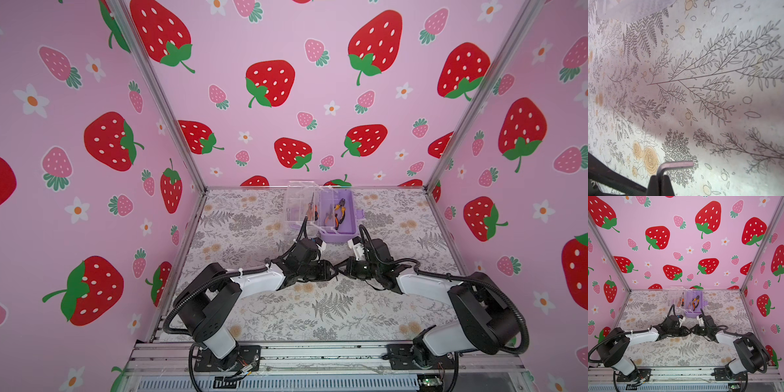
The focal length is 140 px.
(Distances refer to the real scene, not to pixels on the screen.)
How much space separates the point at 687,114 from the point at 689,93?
0.022 m

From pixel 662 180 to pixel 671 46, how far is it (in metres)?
0.149

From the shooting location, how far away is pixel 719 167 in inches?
5.40

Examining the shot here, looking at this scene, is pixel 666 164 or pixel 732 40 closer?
pixel 666 164

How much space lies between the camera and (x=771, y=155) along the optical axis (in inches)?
4.45

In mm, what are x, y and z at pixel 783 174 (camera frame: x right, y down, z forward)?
(65, 50, 108)

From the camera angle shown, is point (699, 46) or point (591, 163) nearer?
point (591, 163)

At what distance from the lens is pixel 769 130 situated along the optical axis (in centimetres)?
11.5

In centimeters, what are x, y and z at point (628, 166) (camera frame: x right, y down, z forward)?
(-11.1, 12.5, 25.1)

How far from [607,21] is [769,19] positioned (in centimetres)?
37.3

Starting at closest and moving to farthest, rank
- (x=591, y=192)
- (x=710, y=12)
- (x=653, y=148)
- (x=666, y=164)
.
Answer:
1. (x=666, y=164)
2. (x=591, y=192)
3. (x=710, y=12)
4. (x=653, y=148)

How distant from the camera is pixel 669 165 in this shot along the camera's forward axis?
95mm

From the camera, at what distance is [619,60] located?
0.946 feet

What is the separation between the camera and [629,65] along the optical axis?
0.849 feet

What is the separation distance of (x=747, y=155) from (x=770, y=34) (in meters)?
0.087

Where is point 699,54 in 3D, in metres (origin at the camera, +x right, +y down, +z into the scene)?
(0.013, -0.043, 0.156)

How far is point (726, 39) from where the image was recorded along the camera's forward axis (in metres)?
0.138

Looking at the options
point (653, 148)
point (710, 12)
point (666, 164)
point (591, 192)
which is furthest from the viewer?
point (653, 148)

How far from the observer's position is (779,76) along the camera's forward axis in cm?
11.3

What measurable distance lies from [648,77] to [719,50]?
4.59 inches

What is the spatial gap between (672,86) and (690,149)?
0.075 m

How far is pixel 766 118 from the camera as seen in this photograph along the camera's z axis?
0.381 feet
